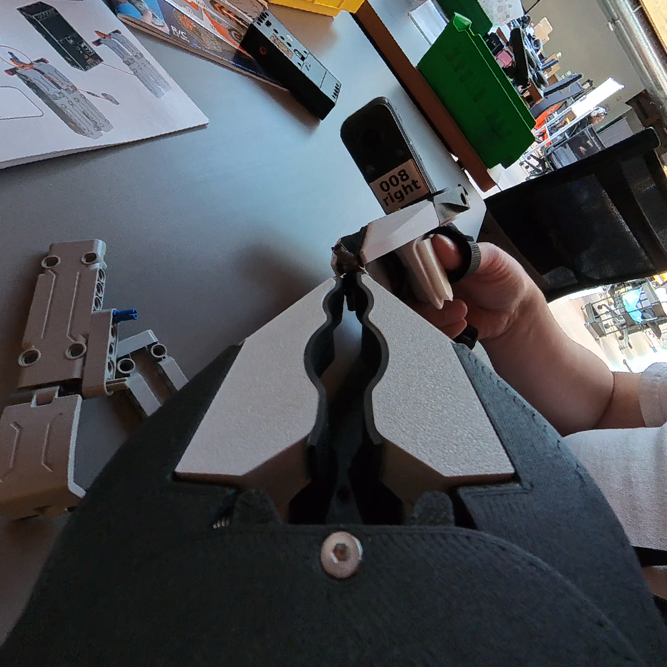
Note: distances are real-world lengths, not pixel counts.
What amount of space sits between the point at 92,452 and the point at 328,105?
1.241 feet

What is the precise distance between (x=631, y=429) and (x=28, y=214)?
438 millimetres

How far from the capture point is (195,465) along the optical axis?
0.229ft

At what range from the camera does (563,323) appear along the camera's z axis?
3.415m

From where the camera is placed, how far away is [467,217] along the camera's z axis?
588 millimetres

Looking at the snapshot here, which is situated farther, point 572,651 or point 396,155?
point 396,155

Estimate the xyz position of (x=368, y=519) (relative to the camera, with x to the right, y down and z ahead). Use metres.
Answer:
(0.021, 0.106, 0.210)

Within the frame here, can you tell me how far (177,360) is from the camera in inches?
7.69

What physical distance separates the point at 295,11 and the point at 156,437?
1.957ft

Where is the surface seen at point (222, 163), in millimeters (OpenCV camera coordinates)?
(-85, -133, 267)

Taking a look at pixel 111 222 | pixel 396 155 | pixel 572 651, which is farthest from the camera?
pixel 396 155

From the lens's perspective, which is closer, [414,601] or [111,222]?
[414,601]

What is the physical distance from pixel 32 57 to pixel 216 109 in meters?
0.116

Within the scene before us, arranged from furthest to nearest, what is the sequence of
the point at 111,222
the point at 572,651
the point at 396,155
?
the point at 396,155
the point at 111,222
the point at 572,651

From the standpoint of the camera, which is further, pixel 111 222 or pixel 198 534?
pixel 111 222

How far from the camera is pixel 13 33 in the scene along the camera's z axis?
198mm

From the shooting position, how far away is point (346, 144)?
0.261m

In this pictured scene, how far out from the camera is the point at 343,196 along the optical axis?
35.8 cm

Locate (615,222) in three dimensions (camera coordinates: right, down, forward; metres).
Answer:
(0.706, -0.280, 0.820)

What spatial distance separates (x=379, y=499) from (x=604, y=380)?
27.0cm

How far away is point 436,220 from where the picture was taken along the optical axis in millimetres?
181

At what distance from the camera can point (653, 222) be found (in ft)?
2.567

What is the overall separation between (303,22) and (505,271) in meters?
0.464
